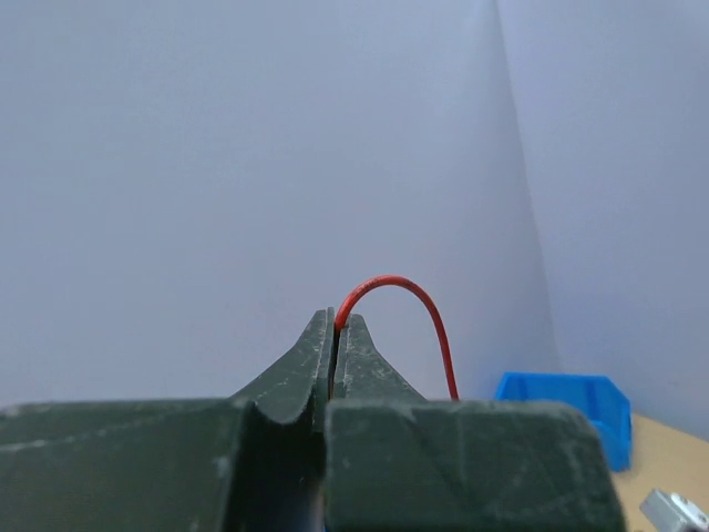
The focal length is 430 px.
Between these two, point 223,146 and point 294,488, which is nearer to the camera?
point 294,488

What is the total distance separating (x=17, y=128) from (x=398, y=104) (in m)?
0.551

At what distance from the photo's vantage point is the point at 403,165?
30.73 inches

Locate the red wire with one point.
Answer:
(406, 286)

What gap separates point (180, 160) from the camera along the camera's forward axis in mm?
597

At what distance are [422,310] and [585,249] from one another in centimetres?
37.2

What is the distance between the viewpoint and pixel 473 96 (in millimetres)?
841

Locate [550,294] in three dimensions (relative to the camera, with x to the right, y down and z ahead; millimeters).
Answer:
(455, 52, 1022)

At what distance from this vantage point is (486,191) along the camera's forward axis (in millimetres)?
885

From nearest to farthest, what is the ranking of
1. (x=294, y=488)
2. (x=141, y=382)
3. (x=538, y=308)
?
(x=294, y=488) → (x=141, y=382) → (x=538, y=308)

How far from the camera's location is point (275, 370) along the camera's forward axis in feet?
0.306

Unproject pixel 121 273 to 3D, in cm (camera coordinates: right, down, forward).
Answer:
(-31.9, 0.1, 58.2)

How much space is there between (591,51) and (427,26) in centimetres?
29.1

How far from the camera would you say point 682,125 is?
2.215 feet

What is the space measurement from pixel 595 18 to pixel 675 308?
1.738ft

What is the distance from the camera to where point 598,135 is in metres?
0.791

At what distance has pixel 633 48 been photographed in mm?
697

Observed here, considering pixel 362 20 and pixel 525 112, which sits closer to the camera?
pixel 362 20
